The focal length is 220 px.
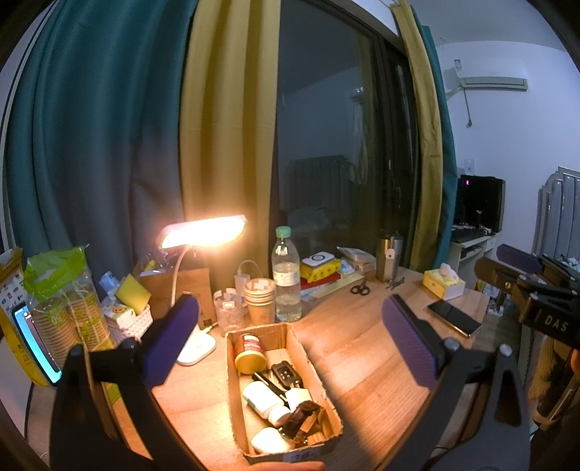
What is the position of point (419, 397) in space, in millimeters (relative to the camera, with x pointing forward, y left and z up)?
(251, -225, -280)

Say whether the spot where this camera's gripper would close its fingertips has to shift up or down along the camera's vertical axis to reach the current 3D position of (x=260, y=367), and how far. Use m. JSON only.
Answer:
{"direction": "down", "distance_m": 0.207}

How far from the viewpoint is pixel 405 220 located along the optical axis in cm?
121.4

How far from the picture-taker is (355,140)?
1100 mm

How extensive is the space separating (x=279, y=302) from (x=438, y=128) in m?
1.279

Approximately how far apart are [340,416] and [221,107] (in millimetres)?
693

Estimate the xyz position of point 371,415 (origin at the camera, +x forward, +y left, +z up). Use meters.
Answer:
(0.242, -0.130, -0.286)

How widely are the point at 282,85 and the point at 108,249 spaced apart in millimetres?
794

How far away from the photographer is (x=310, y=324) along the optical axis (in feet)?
1.684

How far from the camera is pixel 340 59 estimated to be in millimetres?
909

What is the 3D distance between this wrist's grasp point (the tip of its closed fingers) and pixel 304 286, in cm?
52.8

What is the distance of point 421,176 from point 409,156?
0.153 meters

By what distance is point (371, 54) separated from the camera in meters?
1.016

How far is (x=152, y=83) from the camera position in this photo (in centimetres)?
35.9

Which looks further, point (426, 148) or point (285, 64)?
point (426, 148)

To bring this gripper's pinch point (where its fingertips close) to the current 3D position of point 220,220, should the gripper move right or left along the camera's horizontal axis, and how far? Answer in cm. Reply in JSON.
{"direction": "left", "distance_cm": 9.9}

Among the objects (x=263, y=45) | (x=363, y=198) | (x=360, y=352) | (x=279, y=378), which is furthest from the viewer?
(x=363, y=198)

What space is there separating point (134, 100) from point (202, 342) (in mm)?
594

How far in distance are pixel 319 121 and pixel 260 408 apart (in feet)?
3.263

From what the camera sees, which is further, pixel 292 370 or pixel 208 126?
pixel 208 126

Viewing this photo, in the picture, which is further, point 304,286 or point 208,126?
point 304,286

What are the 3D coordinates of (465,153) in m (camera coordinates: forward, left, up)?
(1.456, -1.637, 0.737)

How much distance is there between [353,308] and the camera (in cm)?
55.9

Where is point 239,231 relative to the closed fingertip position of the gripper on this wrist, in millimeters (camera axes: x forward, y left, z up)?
(243, 83, 38)

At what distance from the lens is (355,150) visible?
43.80 inches

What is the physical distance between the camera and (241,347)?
0.374m

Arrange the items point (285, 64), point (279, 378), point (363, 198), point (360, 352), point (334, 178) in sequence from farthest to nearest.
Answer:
1. point (363, 198)
2. point (334, 178)
3. point (285, 64)
4. point (360, 352)
5. point (279, 378)
